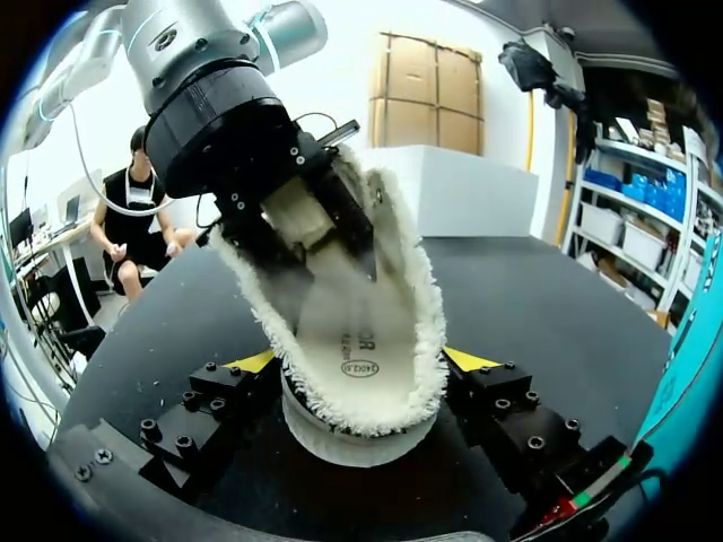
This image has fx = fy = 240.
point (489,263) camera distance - 11.3 inches
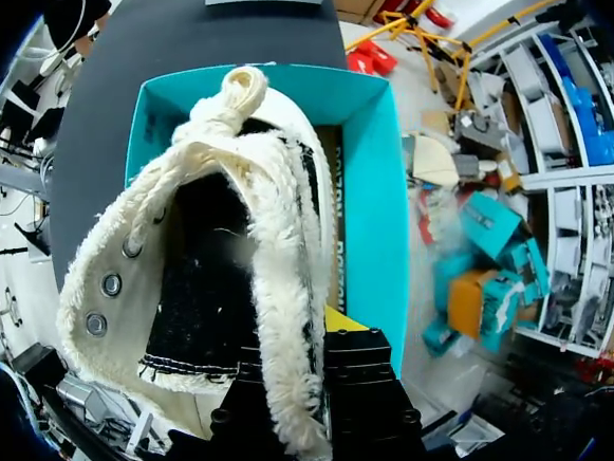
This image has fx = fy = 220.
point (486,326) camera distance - 30.8 inches
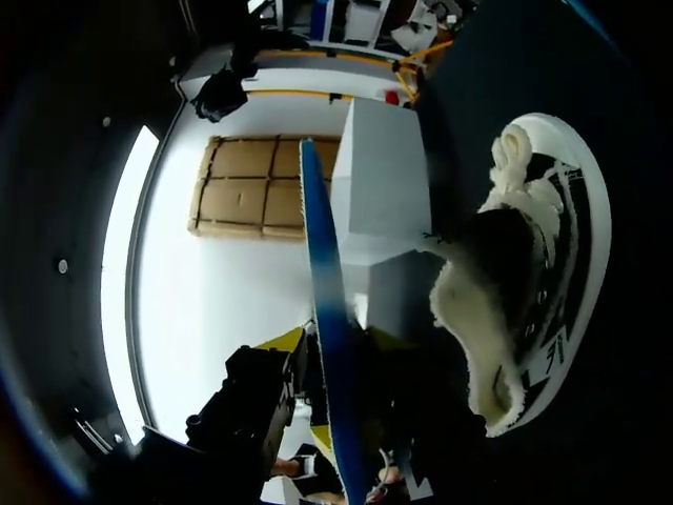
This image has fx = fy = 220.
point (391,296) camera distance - 19.7 inches
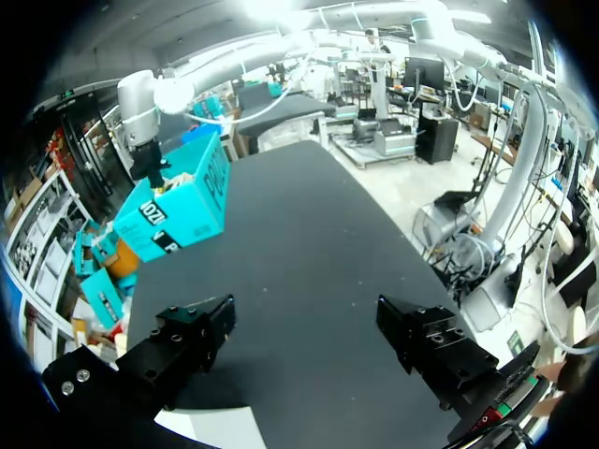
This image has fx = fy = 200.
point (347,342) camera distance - 9.9 inches
